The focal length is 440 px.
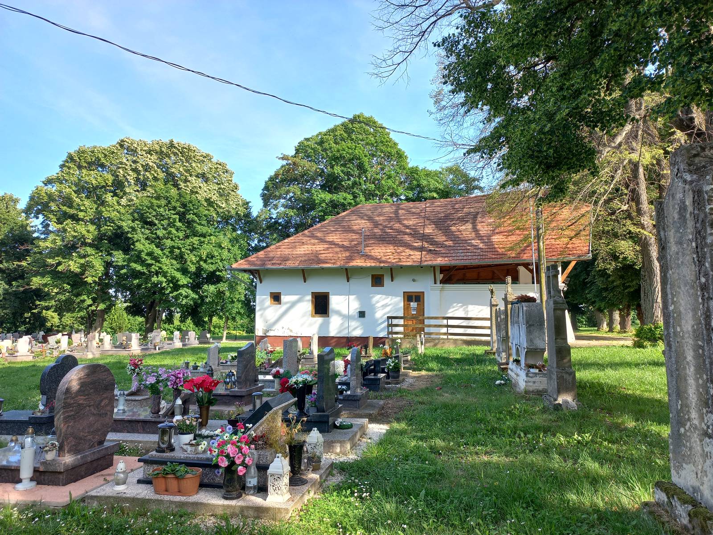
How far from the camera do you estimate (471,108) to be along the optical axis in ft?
29.3

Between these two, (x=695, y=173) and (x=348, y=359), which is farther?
(x=348, y=359)

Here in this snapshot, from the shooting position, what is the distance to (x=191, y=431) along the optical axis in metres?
5.46

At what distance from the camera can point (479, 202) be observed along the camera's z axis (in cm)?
2345

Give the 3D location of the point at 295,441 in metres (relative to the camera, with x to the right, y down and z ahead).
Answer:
(-0.70, 1.97, 4.96)

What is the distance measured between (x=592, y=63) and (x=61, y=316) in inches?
1476

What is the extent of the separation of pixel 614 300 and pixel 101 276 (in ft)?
110

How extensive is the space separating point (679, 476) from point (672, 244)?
178 cm

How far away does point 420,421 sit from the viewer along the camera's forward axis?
7574 millimetres

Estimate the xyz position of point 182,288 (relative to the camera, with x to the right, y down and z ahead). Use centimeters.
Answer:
(-1128, 134, 2831)

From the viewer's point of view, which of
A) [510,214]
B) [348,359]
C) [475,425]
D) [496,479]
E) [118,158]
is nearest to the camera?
[496,479]

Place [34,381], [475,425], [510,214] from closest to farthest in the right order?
[475,425]
[34,381]
[510,214]

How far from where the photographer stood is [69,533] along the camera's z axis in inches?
153

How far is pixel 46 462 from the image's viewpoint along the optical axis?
4.97 metres

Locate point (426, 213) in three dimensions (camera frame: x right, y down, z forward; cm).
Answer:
(382, -297, 2395)

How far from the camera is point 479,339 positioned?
1880cm

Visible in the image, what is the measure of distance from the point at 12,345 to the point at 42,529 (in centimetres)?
2426

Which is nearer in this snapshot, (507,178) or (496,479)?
(496,479)

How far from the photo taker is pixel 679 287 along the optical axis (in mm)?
3260

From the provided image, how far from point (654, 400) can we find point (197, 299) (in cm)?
2658

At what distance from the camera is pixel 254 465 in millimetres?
4613

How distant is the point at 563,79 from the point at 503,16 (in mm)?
1592
